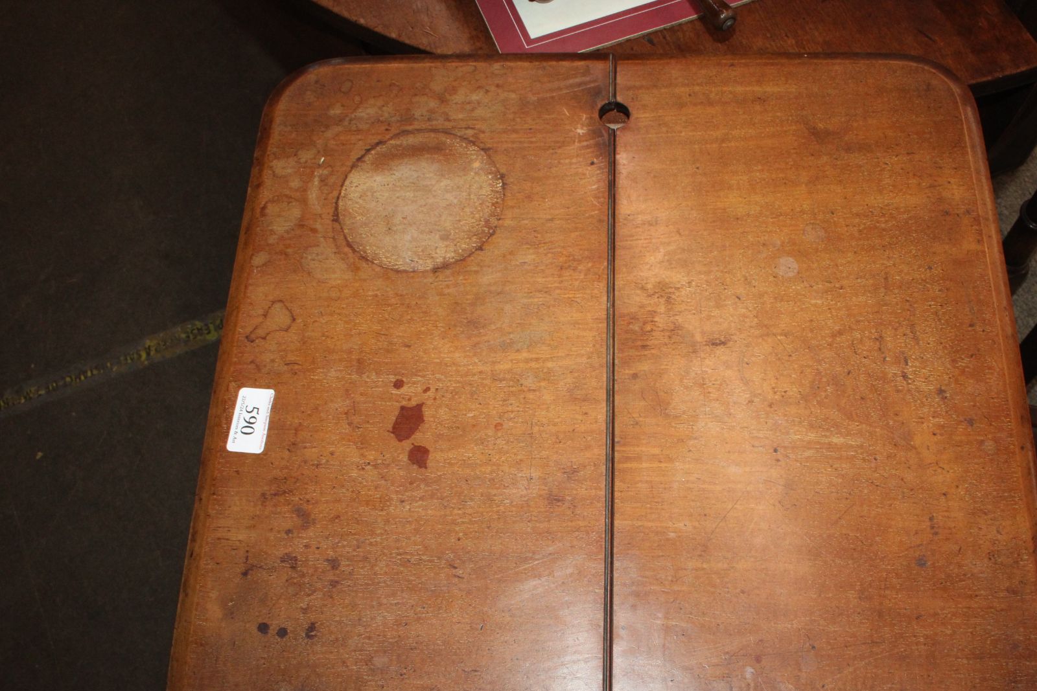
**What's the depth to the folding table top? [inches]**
21.0

